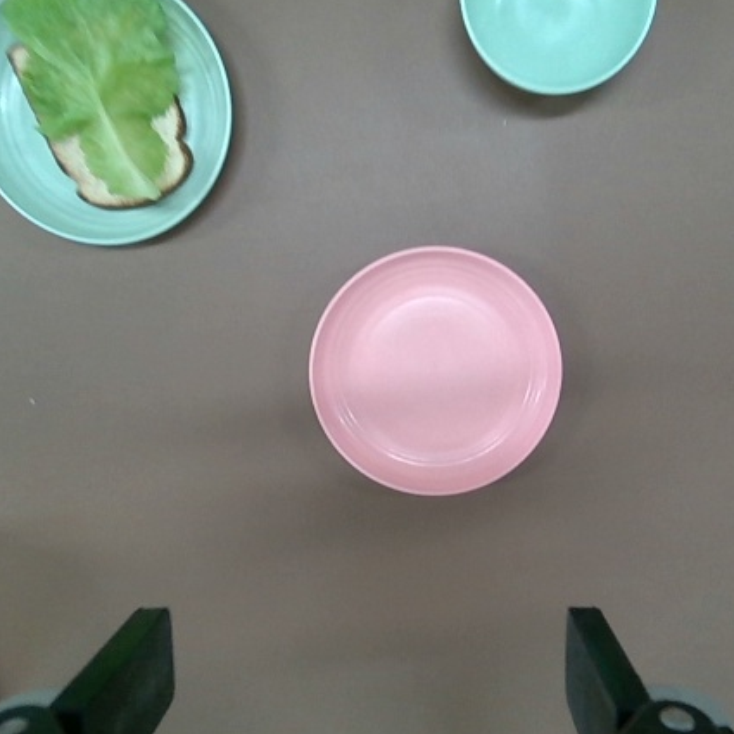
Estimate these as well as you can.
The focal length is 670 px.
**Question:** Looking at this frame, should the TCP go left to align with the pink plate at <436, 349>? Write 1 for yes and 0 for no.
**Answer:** 0

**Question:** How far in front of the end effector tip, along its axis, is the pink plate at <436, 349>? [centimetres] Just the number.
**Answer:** 38.5

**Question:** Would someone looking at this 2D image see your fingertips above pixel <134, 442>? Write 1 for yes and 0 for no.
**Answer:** 0

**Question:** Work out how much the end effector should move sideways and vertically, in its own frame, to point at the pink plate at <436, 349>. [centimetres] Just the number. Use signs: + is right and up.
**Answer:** (2.8, 4.5)

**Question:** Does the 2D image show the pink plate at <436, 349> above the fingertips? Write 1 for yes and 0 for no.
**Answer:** 1

